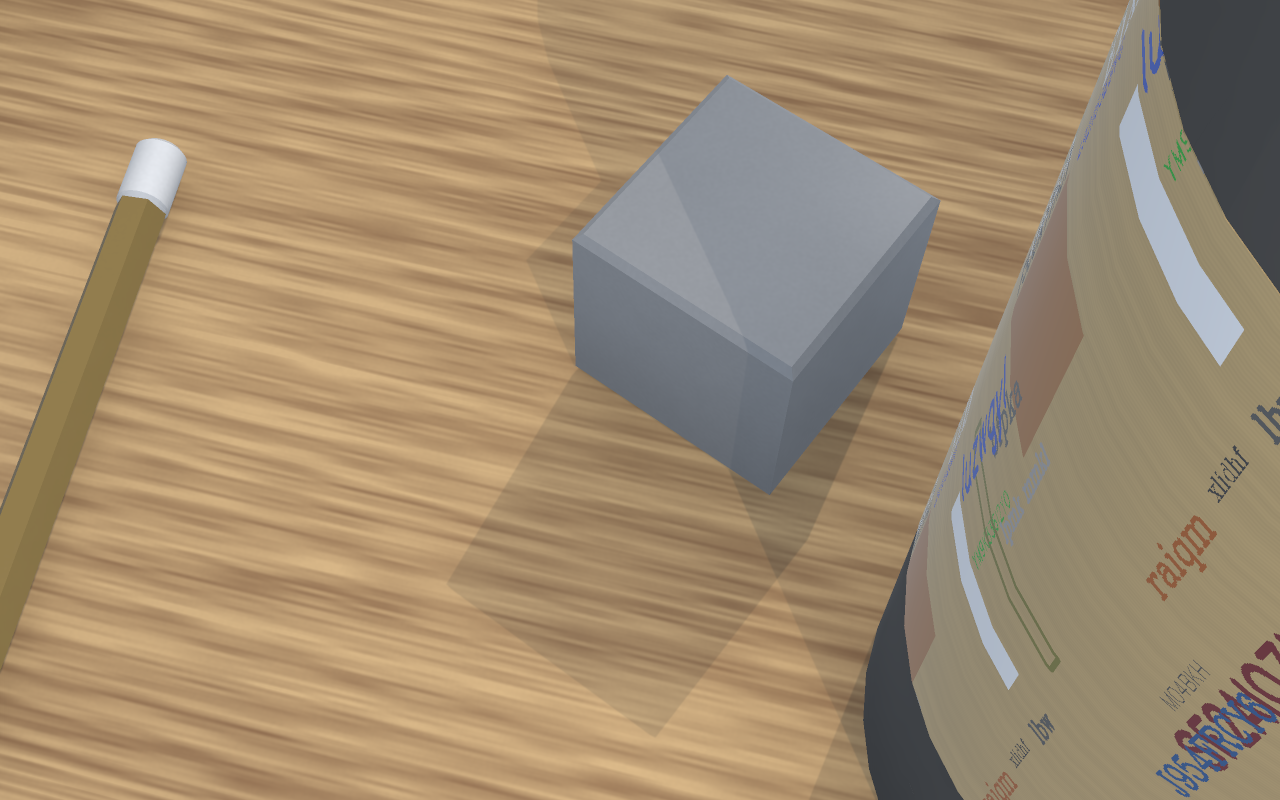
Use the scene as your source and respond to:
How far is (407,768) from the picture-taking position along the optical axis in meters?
0.250

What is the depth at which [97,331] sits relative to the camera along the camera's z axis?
0.276 m

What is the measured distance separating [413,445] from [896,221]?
0.288 ft

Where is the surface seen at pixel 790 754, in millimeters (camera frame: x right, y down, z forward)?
(23, 54, 252)

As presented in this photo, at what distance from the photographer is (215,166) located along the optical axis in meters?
0.303

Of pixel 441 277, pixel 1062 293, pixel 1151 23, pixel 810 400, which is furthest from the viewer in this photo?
pixel 441 277

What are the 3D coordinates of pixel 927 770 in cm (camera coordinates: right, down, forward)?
(3.8, 4.9, 21.9)

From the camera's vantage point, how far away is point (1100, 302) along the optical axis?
13.5cm

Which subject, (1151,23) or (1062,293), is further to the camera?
(1062,293)

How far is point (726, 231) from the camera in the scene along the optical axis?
25.0cm

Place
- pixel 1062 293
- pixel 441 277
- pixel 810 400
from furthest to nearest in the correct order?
pixel 441 277, pixel 810 400, pixel 1062 293

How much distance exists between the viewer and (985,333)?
28.9cm

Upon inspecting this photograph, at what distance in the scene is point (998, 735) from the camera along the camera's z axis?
0.619 feet

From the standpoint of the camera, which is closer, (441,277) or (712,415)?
(712,415)

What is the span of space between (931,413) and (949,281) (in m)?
0.027

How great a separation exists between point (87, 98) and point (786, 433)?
0.150m

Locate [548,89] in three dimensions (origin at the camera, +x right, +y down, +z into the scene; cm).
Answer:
(-1.7, -5.9, 31.4)

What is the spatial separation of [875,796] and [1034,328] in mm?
116

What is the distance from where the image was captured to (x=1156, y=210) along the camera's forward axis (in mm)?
122

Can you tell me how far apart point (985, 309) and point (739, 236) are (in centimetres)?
6.3

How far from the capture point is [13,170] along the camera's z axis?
0.302 m

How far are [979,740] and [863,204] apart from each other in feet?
0.297
